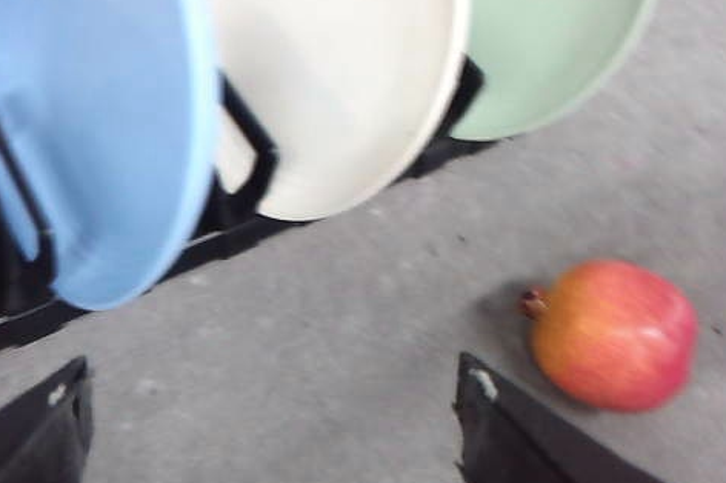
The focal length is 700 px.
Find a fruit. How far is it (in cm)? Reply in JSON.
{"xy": [616, 326], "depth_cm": 35.0}
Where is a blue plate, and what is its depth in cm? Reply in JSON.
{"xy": [96, 68], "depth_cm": 35.4}
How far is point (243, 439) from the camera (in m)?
0.353
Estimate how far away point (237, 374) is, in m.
0.373
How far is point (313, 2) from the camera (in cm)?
40.2
